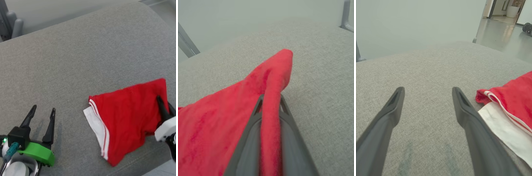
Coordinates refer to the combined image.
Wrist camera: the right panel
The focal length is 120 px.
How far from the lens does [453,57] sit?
0.378 metres

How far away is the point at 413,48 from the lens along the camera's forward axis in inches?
29.22

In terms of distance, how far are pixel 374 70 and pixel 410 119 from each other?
0.167 m

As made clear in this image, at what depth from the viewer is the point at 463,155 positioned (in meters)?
0.152

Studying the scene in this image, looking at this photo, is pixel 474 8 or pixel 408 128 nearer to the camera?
pixel 408 128

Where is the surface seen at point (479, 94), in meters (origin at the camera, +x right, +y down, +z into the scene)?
(0.061, 0.011, 0.223)

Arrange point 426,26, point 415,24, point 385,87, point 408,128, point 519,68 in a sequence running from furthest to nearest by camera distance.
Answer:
point 426,26
point 415,24
point 519,68
point 385,87
point 408,128

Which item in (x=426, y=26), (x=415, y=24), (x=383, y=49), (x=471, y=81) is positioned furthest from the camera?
(x=426, y=26)

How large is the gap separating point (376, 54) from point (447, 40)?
1.785ft

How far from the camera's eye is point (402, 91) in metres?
0.094

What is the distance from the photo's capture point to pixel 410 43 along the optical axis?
2.319 feet

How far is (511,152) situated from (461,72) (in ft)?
0.615

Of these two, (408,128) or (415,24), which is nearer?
(408,128)

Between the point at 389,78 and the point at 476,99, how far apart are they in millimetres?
176

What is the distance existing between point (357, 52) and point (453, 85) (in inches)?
21.43

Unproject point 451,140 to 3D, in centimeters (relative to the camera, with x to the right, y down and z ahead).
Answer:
(0.9, 6.9, 16.1)

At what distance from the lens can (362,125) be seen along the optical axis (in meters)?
0.146

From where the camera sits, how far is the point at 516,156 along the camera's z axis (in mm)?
171

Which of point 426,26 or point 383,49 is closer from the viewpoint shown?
point 383,49

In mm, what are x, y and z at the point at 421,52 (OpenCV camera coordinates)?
(-77, -119, 392)

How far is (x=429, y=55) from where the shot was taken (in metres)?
0.375

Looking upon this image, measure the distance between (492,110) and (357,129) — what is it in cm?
20.1

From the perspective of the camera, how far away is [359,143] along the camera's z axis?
0.053 meters
